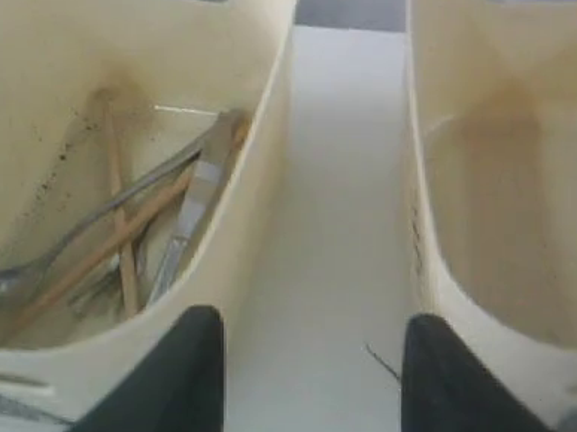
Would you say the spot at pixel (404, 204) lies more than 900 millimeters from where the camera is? nope
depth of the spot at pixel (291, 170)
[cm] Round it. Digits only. 47
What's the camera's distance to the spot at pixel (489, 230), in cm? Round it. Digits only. 43
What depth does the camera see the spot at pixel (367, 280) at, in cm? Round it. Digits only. 42
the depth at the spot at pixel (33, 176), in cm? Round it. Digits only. 44
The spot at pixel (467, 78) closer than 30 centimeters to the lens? nope
